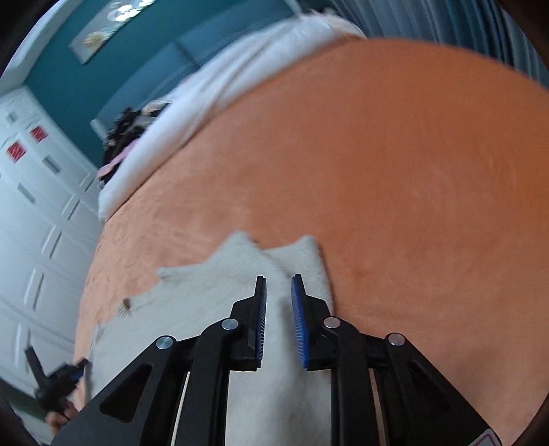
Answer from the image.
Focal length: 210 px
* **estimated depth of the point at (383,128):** 9.8 inches
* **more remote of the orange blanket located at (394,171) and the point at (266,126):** the point at (266,126)
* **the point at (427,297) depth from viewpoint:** 4.9 inches
